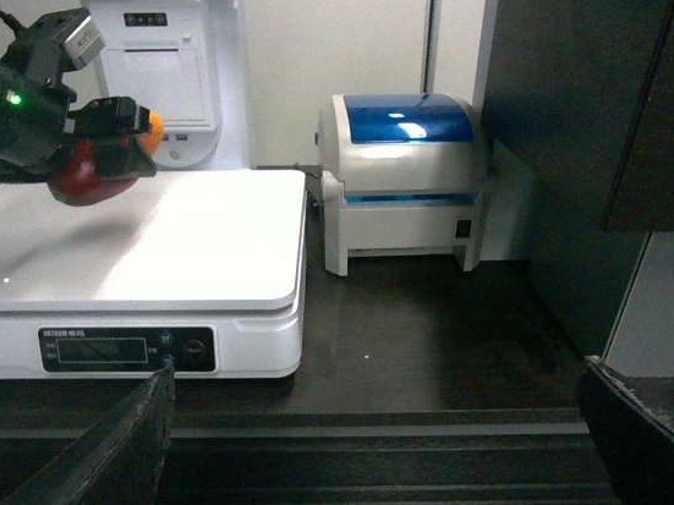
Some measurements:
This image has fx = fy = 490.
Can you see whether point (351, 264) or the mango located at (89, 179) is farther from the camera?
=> point (351, 264)
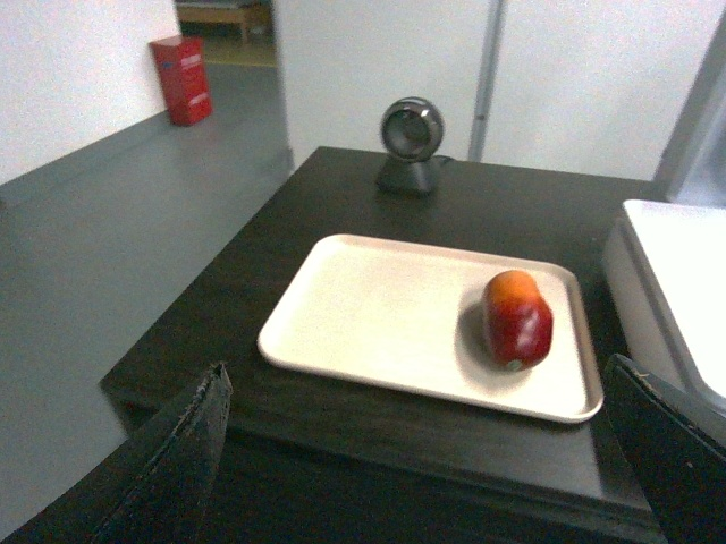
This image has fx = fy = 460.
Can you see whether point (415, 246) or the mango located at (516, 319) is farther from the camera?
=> point (415, 246)
